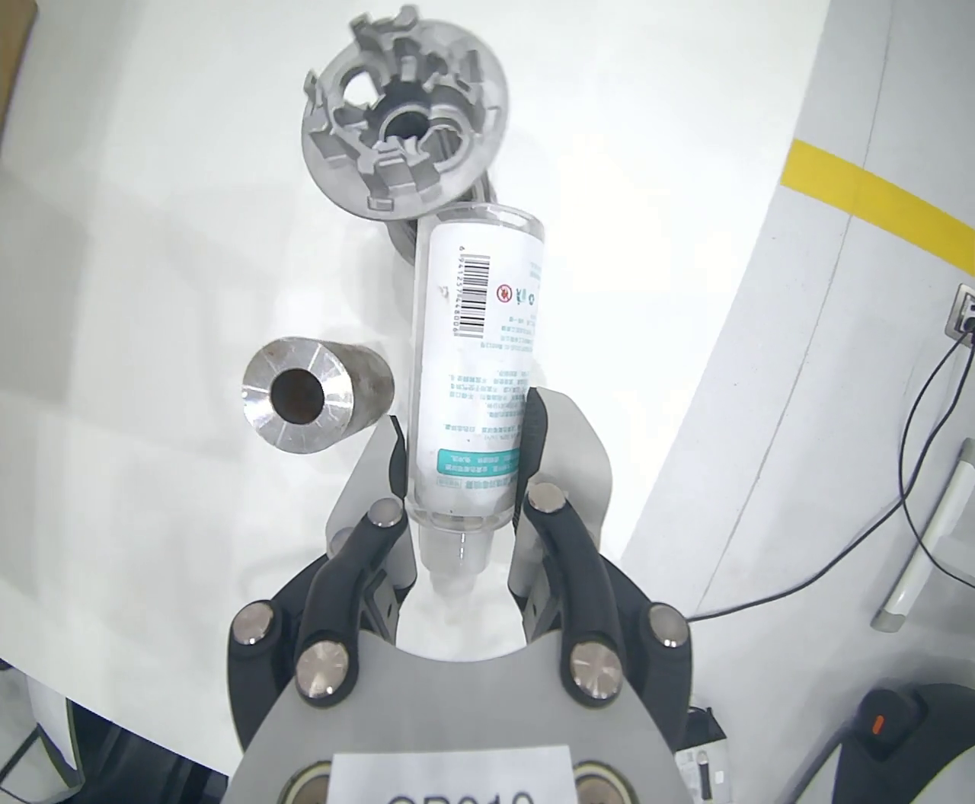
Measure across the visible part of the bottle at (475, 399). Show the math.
Actual size ≈ 3.2 cm
Opposite edges: (412, 395), (523, 403)
Size in pixels = sqrt((523 - 412)^2 + (403 - 395)^2) = 111 px
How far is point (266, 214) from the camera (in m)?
0.154
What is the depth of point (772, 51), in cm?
14.0
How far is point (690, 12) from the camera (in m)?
0.138
